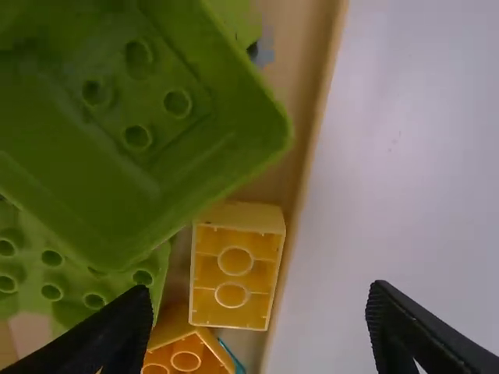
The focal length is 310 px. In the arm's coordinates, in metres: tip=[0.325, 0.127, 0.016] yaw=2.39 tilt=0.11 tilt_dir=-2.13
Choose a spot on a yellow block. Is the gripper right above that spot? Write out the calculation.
Yellow block: pixel (235, 267)
Spot straight below the gripper: (258, 261)
Gap right in the picture ~ -0.009 m
Gap up in the picture ~ -0.003 m
Picture right, in the arm's axes = (cos(yaw), sin(yaw)) = (cos(2.39), sin(2.39)) = (-0.731, 0.683)
Picture up, in the arm's axes = (-sin(yaw), cos(yaw)) = (-0.683, -0.731)
Move = gap right * picture right + gap up * picture up = -0.009 * (-0.731, 0.683) + (-0.003) * (-0.683, -0.731) = (0.009, -0.004) m
New position = tip + move = (0.325, 0.127) + (0.009, -0.004) = (0.334, 0.123) m
Distance to move = sqrt(0.009**2 + (-0.004)**2) = 0.010 m
Lined up (within 0.02 m)? 0.010 < 0.02, so yes
